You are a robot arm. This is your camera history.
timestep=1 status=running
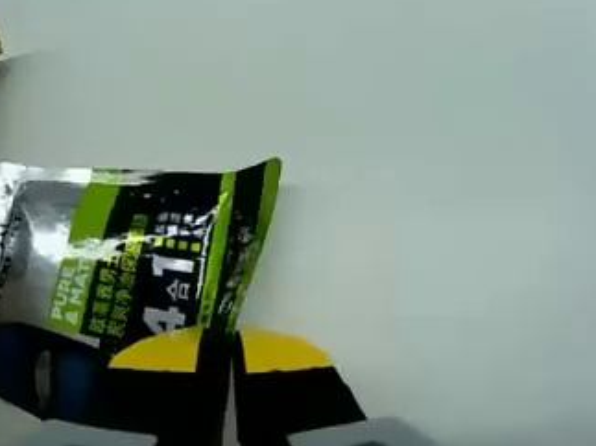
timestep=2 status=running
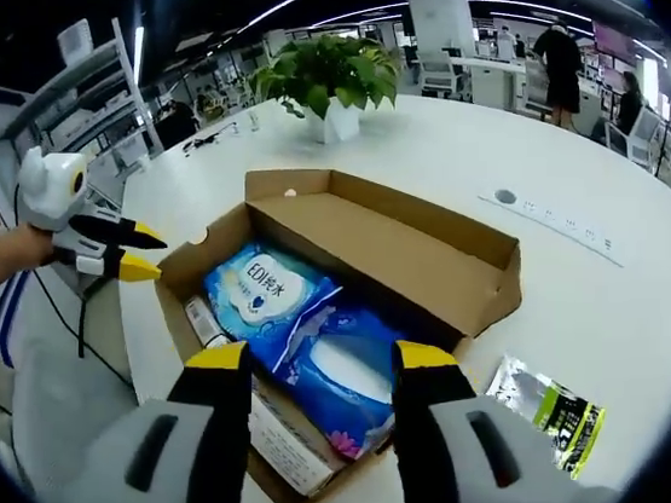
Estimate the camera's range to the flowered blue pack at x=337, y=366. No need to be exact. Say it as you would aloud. Eighteen centimetres.
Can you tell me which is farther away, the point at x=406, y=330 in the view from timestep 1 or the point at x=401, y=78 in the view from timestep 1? The point at x=401, y=78 in the view from timestep 1.
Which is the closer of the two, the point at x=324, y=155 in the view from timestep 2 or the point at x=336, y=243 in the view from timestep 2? The point at x=336, y=243 in the view from timestep 2.
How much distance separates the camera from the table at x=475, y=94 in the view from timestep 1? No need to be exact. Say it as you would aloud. Sixteen centimetres.
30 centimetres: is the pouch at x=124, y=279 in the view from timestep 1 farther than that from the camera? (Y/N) N.
